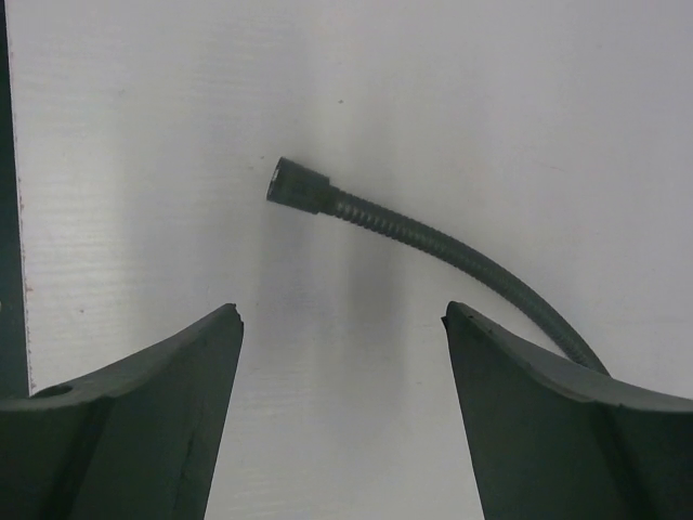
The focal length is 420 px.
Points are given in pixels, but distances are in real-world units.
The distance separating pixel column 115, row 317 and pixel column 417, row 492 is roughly 18.9 cm.
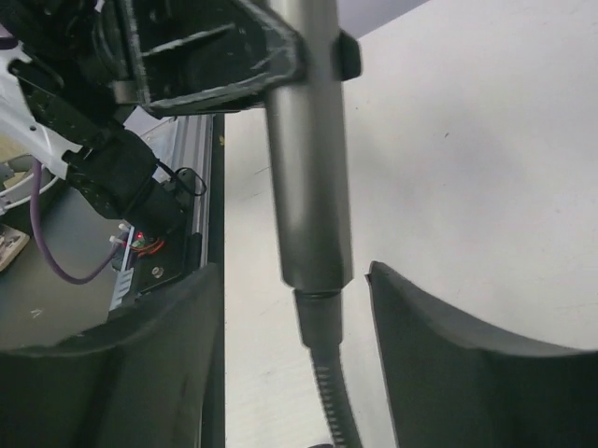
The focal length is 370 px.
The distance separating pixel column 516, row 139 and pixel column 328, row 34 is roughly 28.3 cm.
